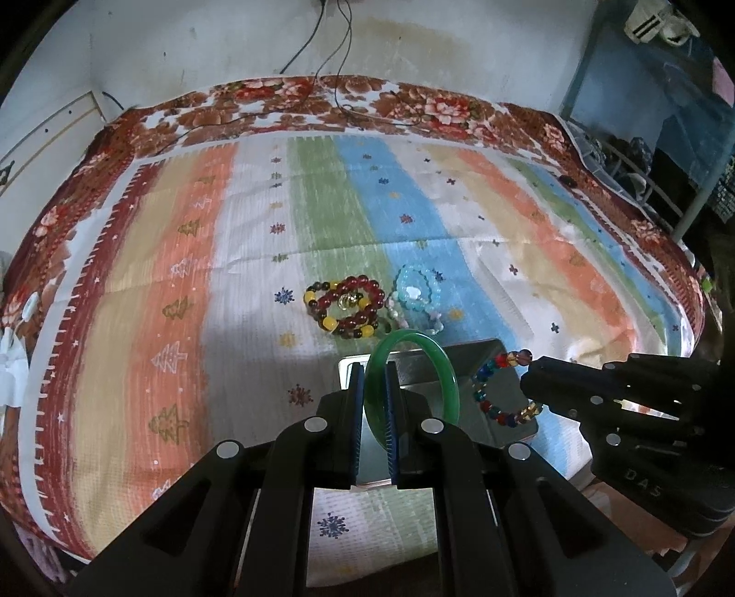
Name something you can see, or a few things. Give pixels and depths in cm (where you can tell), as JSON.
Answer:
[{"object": "metal rack", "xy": [653, 184]}, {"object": "pale blue bead bracelet", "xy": [415, 287]}, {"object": "green bangle", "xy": [440, 363]}, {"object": "metal box", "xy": [464, 353], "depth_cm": 23.2}]

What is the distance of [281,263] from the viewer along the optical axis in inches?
12.97

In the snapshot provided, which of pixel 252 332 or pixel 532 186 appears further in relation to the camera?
pixel 532 186

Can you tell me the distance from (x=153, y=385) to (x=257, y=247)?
21.3 cm

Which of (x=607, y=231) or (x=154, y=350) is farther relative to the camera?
(x=607, y=231)

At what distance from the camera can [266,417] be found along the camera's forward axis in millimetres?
218

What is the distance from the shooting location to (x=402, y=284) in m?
0.34

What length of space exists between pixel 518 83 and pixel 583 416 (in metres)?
1.44

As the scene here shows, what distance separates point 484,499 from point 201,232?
1.387 ft

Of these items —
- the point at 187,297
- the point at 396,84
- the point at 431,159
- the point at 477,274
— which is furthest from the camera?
the point at 396,84

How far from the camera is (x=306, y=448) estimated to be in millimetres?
69

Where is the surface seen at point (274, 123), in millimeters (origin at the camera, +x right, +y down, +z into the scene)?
(-263, -481, 612)

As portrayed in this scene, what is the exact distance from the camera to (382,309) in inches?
12.53

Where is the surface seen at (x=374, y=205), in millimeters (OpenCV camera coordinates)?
(3, -155, 430)

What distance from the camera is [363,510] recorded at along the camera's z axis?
0.599ft

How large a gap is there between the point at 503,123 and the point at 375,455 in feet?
3.88

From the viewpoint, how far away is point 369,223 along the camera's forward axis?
402 mm

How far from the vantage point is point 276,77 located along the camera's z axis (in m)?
0.73
